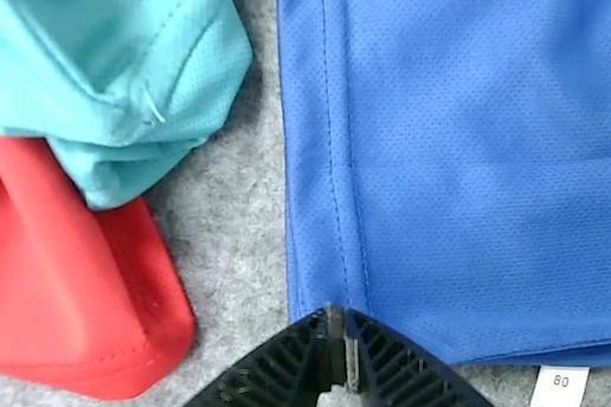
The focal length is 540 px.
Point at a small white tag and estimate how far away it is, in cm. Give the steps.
Pixel: (559, 391)
Edge pixels: (537, 382), (583, 394)
Span in the image = √((583 - 537)² + (394 - 382)²) = 48 px
Real span ≈ 1.3 cm
Depth = focal length · real span / span in the image = 540 · 1.3 / 48 = 14.6 cm
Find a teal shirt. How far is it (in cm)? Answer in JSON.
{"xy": [127, 56], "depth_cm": 12.6}
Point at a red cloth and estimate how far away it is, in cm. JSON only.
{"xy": [98, 323], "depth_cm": 12.9}
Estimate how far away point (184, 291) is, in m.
0.15
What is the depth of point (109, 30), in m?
0.12
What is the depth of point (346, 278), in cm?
14.4
